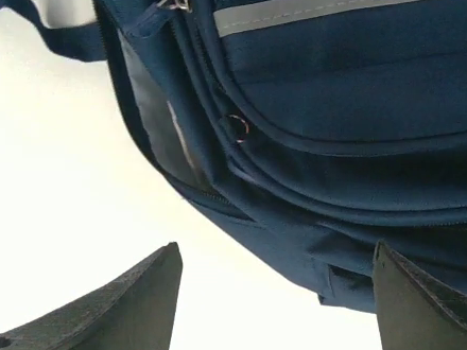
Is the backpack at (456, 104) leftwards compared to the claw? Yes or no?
No.
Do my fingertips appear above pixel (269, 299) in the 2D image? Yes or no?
Yes.
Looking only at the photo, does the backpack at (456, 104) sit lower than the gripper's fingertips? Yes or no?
No.
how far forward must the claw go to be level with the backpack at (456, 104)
5.5 centimeters.
